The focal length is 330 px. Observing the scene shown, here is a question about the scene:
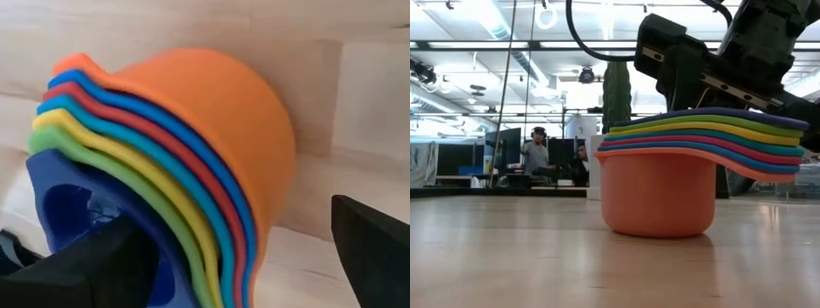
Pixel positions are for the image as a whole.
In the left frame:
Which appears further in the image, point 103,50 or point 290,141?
point 103,50

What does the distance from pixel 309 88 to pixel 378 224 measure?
2.22 inches

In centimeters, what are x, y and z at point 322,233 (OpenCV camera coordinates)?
(5.5, 3.7, 15.3)

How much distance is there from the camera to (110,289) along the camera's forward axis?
67mm

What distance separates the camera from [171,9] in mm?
129

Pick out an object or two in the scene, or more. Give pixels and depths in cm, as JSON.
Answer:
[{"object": "orange wall", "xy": [264, 140], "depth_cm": 10.2}, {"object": "top purple cup", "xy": [70, 205], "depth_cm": 10.6}]

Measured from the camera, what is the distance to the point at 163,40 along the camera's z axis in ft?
0.453

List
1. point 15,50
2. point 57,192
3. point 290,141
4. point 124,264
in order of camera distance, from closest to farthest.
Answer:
point 124,264 → point 57,192 → point 290,141 → point 15,50

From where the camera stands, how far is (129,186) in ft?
0.259

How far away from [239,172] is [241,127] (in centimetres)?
1.5

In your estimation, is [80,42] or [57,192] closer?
[57,192]

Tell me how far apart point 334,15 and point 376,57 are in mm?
19

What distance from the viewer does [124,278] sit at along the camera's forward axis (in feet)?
0.241

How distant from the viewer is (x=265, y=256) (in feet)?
0.596

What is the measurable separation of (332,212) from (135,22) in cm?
10.8

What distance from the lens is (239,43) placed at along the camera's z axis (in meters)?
0.123

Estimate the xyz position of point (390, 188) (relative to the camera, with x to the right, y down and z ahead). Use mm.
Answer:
(71, 13, 124)

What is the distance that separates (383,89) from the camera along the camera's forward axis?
106mm
